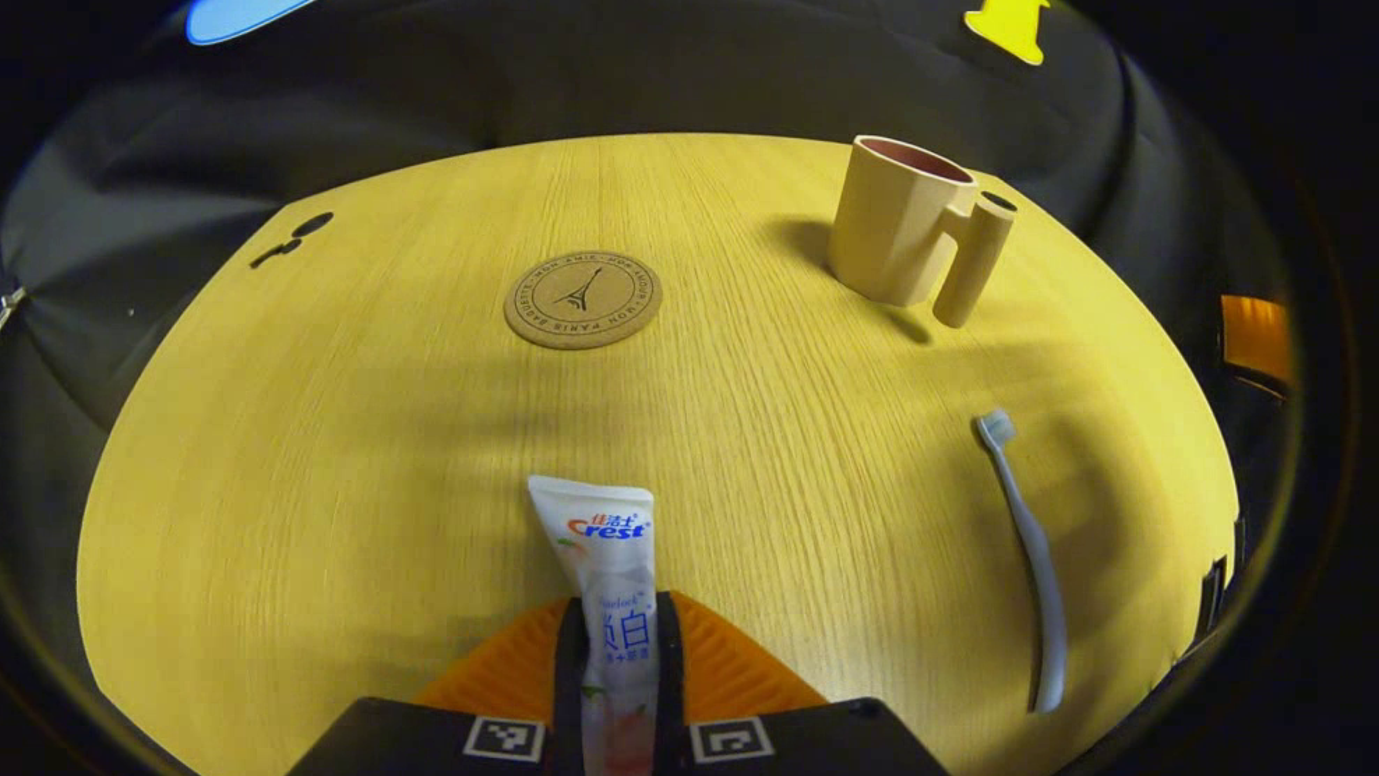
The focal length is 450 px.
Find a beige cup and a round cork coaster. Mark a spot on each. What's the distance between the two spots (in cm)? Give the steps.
Beige cup: pixel (898, 221), depth ≈ 18.4 cm
Round cork coaster: pixel (582, 300), depth ≈ 24.8 cm
Offset across the image ≈ 17.4 cm
Depth offset = 24.8 - 18.4 = 6.4 cm
Straight-line distance = √(offset across the image² + depth offset²) = √(17.4² + 6.4²) = 18.5 cm
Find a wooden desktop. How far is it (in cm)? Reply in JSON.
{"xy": [291, 486], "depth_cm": 18.4}
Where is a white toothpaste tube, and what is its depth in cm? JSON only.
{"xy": [612, 570], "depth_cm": 13.0}
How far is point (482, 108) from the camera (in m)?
0.36
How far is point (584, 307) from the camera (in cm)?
24.4
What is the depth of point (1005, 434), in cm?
17.3
